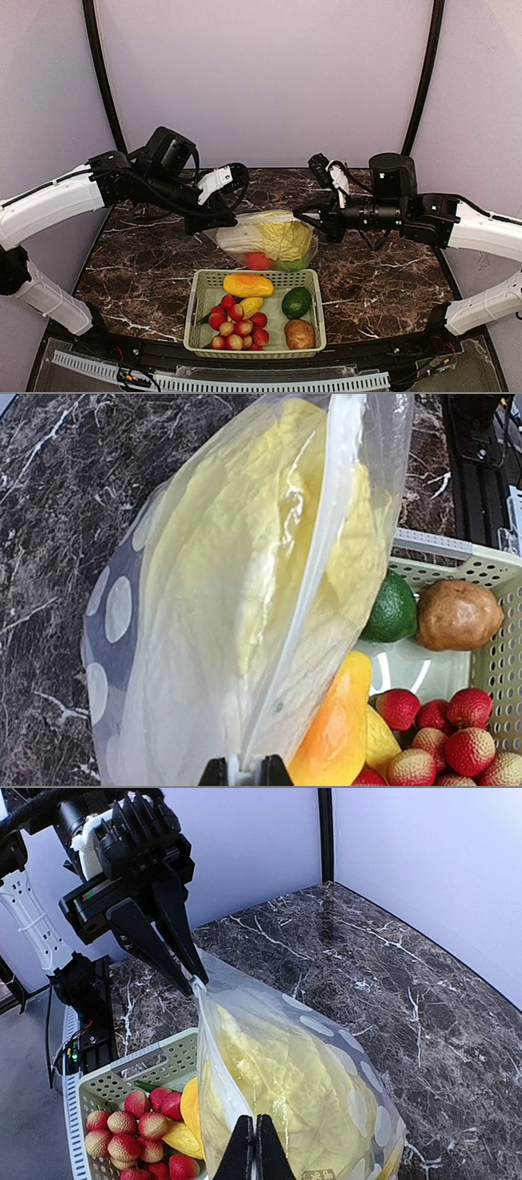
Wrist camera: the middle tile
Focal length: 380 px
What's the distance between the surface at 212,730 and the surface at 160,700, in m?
0.024 meters
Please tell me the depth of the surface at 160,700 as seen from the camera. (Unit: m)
0.113 meters
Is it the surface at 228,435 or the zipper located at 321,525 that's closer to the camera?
the zipper located at 321,525
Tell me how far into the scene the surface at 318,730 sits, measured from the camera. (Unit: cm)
23.7 centimeters
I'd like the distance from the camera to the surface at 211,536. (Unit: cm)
11.4 centimeters
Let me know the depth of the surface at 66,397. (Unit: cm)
49.5 centimeters
